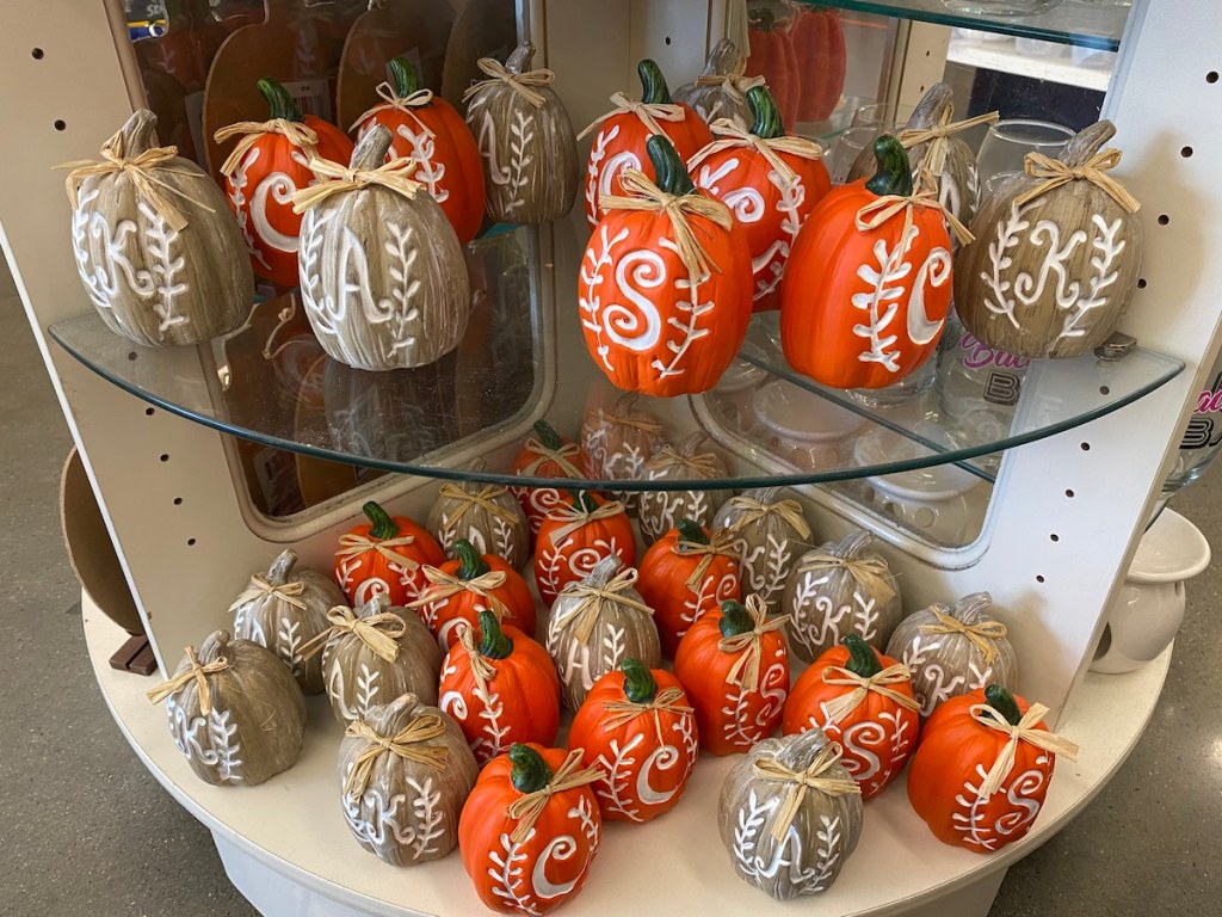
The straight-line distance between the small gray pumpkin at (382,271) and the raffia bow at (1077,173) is 41.3 cm.
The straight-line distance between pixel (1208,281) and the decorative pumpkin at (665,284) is 33.8 cm.
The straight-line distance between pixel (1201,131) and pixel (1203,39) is 5.3 cm.
